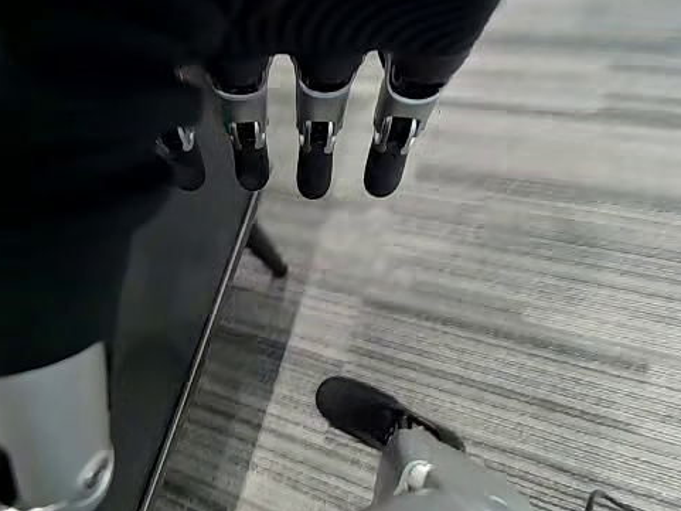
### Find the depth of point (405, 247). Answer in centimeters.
Approx. 66.1 cm.

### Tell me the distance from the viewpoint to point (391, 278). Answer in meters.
Approx. 0.645 m.

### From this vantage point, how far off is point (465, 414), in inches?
Approx. 22.2 in.

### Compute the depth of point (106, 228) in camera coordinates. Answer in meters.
Approx. 0.061 m.

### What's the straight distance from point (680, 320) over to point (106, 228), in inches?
Approx. 26.7 in.

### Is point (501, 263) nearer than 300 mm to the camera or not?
No.

